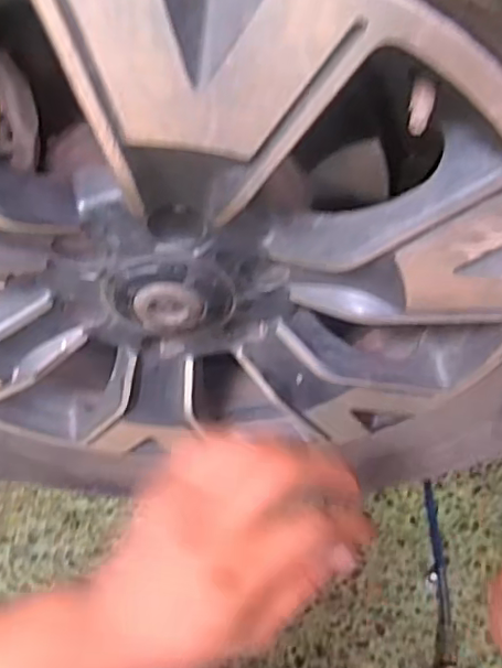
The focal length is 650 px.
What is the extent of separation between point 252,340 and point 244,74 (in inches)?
9.76

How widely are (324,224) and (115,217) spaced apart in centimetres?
12.5

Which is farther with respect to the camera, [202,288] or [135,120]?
[202,288]

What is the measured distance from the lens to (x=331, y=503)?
0.303m

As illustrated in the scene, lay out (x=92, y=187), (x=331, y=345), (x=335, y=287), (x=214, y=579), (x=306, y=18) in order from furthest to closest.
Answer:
1. (x=331, y=345)
2. (x=335, y=287)
3. (x=92, y=187)
4. (x=214, y=579)
5. (x=306, y=18)

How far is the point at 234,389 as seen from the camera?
0.616 metres

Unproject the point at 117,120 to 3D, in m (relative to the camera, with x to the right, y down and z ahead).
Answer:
(-0.060, -0.094, 0.300)

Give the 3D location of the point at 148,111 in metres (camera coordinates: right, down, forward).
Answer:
(-0.045, -0.096, 0.295)

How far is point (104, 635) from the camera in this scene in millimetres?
300

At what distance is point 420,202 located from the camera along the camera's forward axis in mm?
357

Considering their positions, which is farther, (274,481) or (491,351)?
(491,351)

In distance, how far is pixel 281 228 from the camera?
1.341 ft

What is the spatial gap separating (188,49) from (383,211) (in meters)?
0.145

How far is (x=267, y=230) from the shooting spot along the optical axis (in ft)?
1.348

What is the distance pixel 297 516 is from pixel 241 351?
0.223 m

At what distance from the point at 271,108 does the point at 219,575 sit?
0.697 feet

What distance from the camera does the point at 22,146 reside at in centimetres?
39.1

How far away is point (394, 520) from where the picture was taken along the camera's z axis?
34.62 inches

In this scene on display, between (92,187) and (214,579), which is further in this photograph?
(92,187)

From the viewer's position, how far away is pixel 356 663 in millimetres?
770

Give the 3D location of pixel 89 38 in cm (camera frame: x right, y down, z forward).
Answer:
(-6.5, -11.7, 27.1)

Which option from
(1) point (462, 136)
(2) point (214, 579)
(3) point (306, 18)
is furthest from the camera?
(1) point (462, 136)

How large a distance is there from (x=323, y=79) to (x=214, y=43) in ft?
0.156
